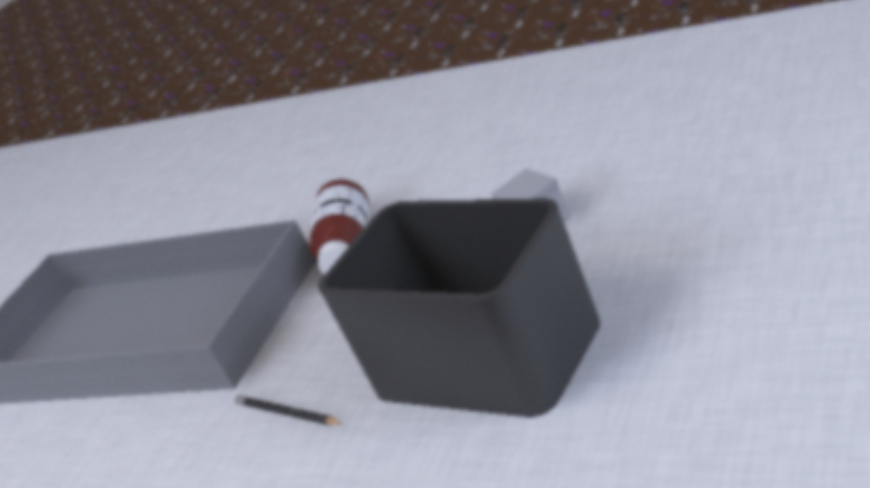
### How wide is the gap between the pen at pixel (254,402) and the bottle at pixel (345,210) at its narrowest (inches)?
approx. 5.4in

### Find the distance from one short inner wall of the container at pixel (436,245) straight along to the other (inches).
approx. 5.8in

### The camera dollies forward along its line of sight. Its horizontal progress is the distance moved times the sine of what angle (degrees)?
approx. 60 deg

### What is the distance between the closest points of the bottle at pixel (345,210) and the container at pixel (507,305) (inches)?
approx. 4.1in

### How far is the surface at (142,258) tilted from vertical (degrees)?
approx. 0 deg

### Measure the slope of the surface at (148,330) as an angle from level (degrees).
approx. 0 deg

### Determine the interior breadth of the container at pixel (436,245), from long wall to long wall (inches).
approx. 3.9in

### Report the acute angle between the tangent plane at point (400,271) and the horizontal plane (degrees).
approx. 90 deg

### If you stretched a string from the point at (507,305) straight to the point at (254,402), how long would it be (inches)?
approx. 10.7in

